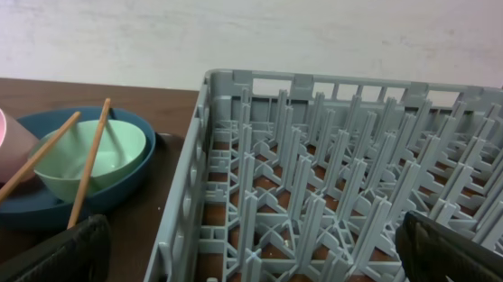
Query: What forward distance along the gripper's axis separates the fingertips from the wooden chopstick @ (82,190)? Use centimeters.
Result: 14.1
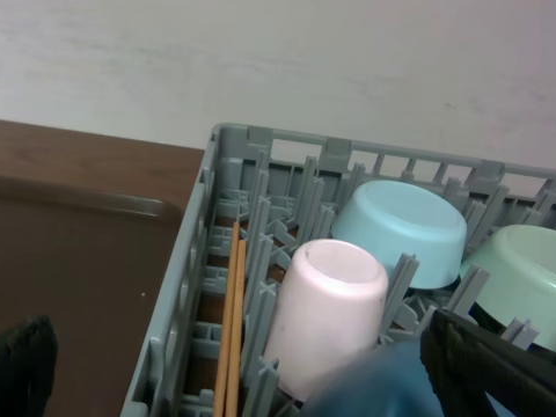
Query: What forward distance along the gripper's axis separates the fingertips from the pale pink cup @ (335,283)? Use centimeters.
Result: 9.9
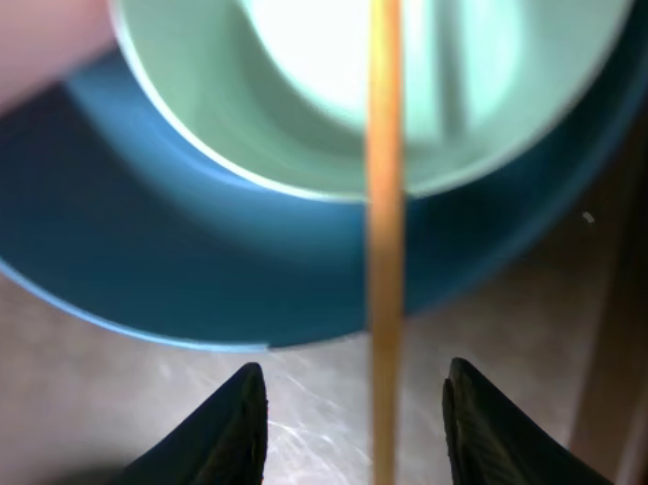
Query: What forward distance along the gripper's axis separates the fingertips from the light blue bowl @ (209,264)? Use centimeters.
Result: 4.6
